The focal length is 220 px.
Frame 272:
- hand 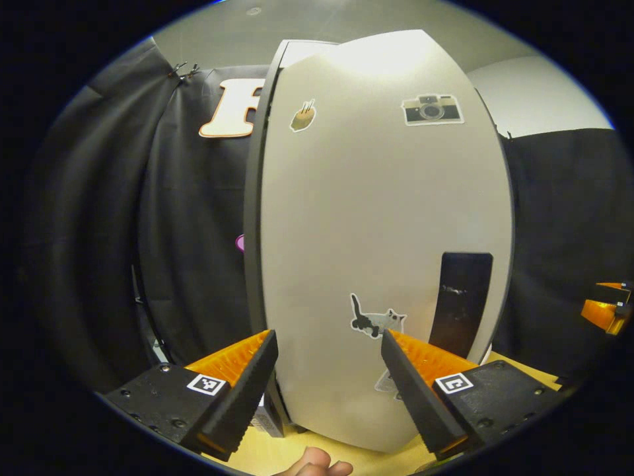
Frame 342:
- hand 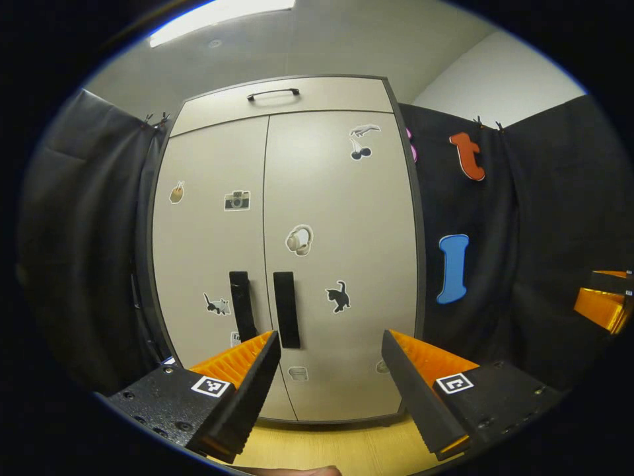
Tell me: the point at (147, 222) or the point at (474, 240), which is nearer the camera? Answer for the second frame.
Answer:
The point at (147, 222), it seems.
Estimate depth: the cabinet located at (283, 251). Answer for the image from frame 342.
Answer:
Approximately 34.8 centimeters.
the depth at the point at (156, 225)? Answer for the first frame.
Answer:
Its depth is about 48.6 centimeters.
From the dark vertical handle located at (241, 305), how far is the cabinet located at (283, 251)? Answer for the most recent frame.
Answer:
Roughly 13.3 centimeters.
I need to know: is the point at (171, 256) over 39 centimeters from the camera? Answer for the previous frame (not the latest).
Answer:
Yes
